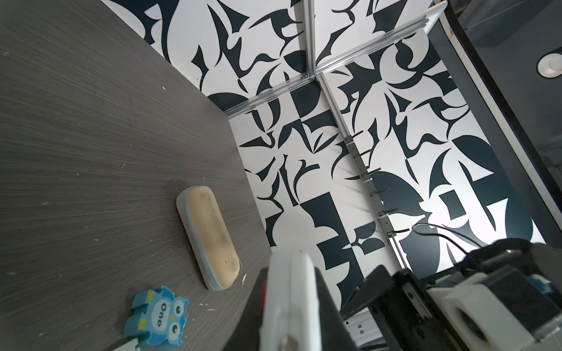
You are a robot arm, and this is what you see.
Q1. distance from camera to the spot at pixel (352, 227)? In cm, please.
A1. 78.0 cm

Q2. How far from the camera would you say the spot at pixel (308, 62) is? In cm, please.
A2. 78.3 cm

Q3. Which is farther out, the spot at pixel (71, 311) or the spot at pixel (327, 141)?
A3. the spot at pixel (327, 141)

Q4. From where this photo was taken, how far away is the spot at pixel (97, 295)? In cm, please.
A4. 19.3 cm

Q5. Checking: how far is the spot at pixel (244, 270) from my camera right now? In cm, please.
A5. 49.0 cm

